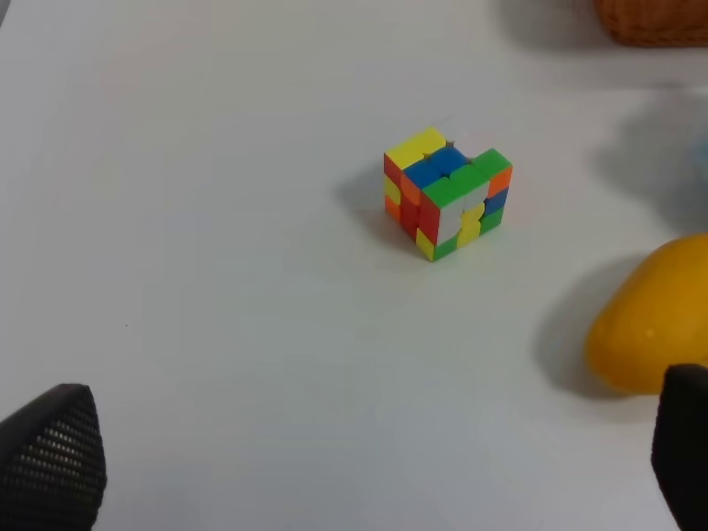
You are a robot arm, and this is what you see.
1. Locate a coloured puzzle cube and estimate the distance from the camera (centimeters).
(445, 201), 30.4 cm
